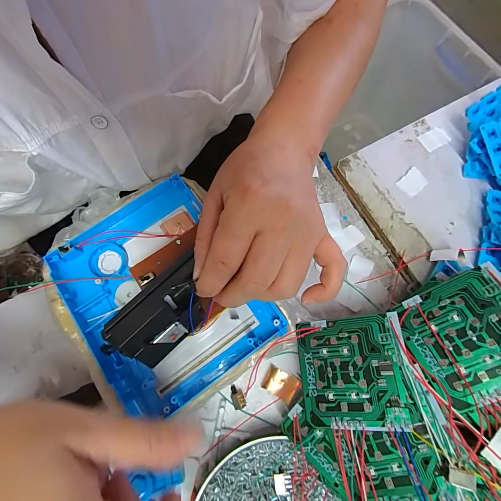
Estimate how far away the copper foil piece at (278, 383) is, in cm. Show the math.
Opposite edges: (264, 376), (296, 396)
Physical size ≈ 3.2 cm
Size in the image = √((296 - 264)² + (396 - 376)²) = 38 px
Focal length ≈ 290 px
Depth = focal length × physical size / size in the image = 290 × 3.2 / 38 = 24.4 cm
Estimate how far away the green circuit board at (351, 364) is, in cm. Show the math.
Opposite edges: (303, 398), (413, 398)
Physical size ≈ 7.8 cm
Size in the image = 413 - 303 = 110 px
Depth = focal length × physical size / size in the image = 290 × 7.8 / 110 = 20.6 cm
